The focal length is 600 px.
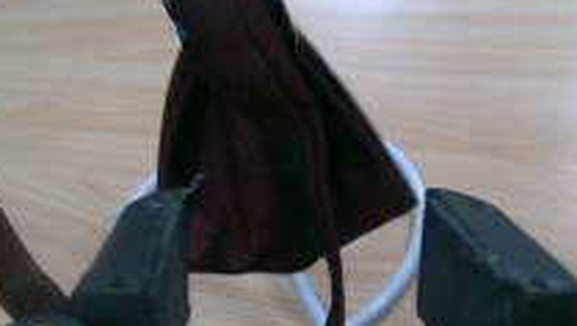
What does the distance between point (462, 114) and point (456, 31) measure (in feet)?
0.23

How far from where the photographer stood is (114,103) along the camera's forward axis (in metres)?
0.35

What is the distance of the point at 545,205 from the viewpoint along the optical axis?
22.8 cm

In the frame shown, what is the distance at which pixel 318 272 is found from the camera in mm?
226

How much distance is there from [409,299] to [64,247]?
0.16 meters

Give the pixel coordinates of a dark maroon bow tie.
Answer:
[263, 139]

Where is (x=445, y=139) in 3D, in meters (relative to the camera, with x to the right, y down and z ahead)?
(0.068, -0.010, 0.266)

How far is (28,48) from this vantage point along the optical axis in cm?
43.9

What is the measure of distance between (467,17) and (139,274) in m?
0.30

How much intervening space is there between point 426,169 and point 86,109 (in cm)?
20.6

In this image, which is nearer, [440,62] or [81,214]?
[81,214]

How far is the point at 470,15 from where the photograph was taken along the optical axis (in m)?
0.34

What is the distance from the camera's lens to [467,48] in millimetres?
313

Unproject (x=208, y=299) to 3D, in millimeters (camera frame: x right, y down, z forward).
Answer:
(-31, 53, 228)

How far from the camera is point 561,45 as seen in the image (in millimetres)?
298

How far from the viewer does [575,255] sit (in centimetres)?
20.9
